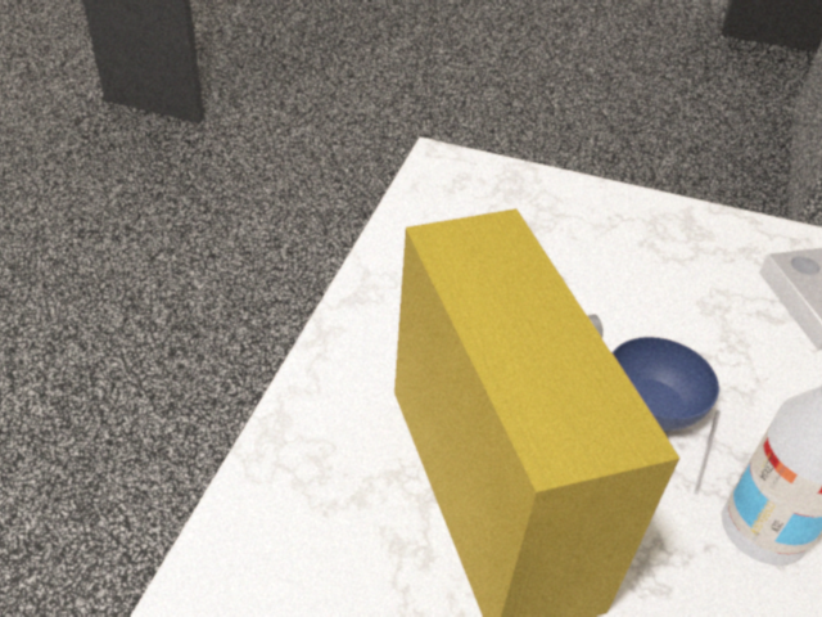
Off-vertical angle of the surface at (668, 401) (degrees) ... 90°
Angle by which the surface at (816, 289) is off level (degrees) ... 0°
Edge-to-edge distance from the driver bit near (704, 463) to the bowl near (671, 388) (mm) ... 14 mm
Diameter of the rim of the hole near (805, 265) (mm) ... 24 mm
